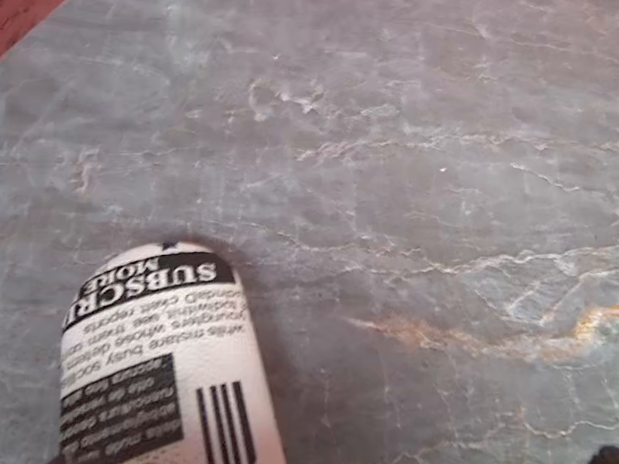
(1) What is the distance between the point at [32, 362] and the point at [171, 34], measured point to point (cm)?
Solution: 18.1 centimetres
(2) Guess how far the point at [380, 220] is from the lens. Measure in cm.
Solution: 22.8 centimetres
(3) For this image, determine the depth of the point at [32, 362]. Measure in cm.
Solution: 18.3 centimetres
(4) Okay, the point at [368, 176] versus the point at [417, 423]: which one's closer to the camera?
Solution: the point at [417, 423]
